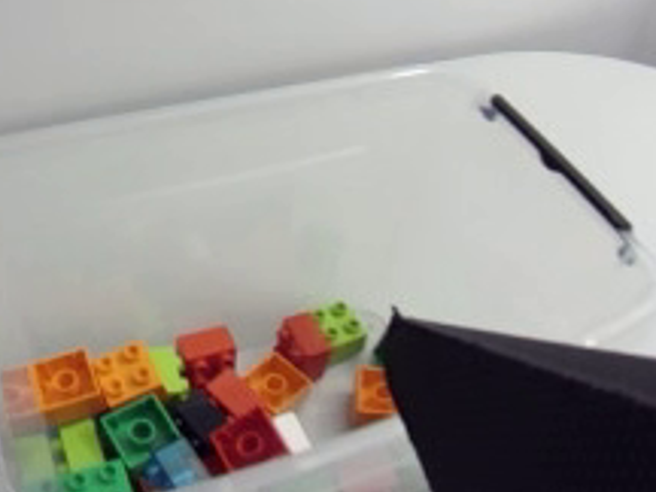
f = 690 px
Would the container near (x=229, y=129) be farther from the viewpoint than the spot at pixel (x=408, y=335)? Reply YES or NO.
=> YES
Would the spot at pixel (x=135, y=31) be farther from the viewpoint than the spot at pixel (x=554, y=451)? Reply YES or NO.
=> YES
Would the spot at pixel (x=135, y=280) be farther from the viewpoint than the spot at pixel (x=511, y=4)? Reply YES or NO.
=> NO
